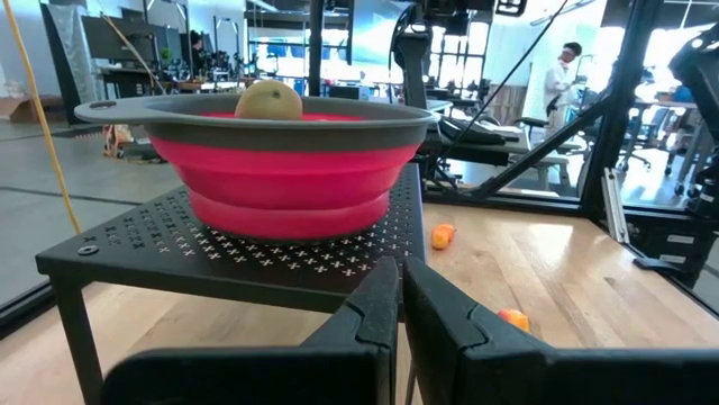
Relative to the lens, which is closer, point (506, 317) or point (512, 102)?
point (506, 317)

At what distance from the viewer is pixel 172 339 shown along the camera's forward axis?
1.118 ft

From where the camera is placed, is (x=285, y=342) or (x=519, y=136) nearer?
(x=285, y=342)

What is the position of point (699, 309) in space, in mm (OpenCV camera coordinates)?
(410, 125, 438)

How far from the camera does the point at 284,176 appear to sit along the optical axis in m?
0.18

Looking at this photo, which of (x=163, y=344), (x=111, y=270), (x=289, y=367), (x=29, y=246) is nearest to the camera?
(x=289, y=367)

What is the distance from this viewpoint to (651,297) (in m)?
0.46

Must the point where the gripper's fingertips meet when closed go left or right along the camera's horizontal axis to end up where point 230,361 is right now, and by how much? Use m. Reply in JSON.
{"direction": "left", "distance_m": 0.023}

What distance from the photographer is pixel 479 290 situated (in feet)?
1.48

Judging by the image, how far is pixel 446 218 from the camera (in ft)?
2.23

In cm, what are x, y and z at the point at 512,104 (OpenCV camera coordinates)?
(189.4, -129.0, 455.9)

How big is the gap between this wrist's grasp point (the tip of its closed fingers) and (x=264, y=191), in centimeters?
10.6

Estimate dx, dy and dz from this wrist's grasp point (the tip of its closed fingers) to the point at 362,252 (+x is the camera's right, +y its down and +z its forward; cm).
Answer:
(-1.0, 1.0, 11.8)

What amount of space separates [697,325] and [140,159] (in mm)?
5410

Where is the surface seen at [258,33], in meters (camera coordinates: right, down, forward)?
(-1.314, -2.202, 4.597)

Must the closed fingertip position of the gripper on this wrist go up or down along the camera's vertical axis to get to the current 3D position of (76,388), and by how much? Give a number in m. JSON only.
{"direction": "down", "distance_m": 0.124}

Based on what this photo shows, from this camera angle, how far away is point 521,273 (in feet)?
1.63

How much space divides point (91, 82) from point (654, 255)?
6.18m

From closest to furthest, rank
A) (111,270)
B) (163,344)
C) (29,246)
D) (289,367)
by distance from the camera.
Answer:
(289,367) < (111,270) < (163,344) < (29,246)

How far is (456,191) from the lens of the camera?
774 mm

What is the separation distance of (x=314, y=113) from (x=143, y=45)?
5233 mm

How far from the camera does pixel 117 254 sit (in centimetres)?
20.6

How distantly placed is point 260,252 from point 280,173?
6.1 centimetres

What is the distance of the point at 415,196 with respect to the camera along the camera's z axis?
1.109ft

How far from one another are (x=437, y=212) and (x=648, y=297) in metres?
0.35

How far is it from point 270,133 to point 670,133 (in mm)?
5546

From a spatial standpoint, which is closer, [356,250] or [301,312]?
[356,250]
